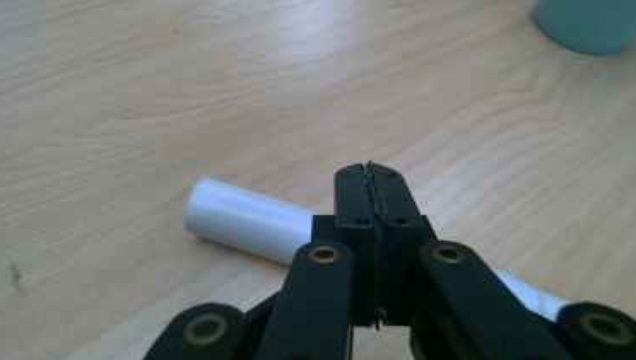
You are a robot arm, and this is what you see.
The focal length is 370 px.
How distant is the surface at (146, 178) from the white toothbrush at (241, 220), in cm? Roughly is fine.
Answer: 6 centimetres.
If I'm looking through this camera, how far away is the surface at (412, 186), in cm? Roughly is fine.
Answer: 19 centimetres.
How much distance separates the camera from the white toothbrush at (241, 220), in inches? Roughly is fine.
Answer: 6 inches.
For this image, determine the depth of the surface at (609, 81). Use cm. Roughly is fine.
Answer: 24 centimetres.
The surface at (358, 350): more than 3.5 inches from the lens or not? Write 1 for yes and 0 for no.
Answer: 1
